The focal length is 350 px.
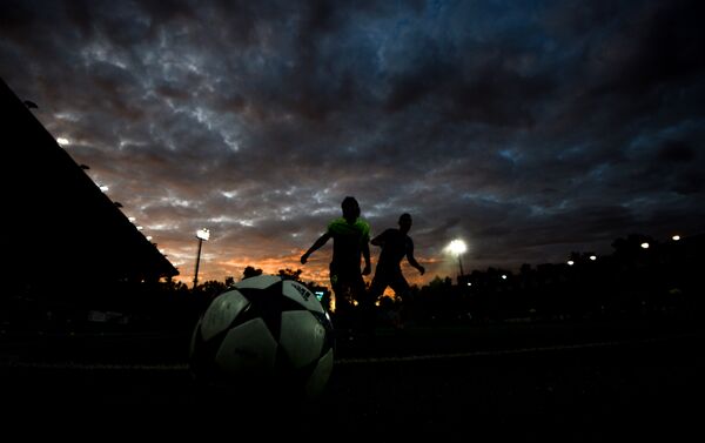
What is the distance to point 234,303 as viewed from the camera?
223 cm

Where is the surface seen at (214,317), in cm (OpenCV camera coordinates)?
(-89, 62, 222)

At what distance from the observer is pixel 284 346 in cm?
208

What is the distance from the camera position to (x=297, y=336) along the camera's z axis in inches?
84.2

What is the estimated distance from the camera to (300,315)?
2.26 metres

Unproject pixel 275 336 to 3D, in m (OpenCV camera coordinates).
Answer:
(-0.46, 0.69, 2.09)

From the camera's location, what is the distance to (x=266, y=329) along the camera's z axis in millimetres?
2092

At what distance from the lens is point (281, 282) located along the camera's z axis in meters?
2.50

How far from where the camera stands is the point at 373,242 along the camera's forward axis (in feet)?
23.8

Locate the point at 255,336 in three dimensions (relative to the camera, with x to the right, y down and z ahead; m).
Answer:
(-0.58, 0.68, 2.05)

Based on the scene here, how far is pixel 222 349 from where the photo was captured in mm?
2057

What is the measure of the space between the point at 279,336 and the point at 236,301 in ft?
1.26

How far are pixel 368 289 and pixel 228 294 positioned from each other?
470cm

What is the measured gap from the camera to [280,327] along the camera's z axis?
213 cm
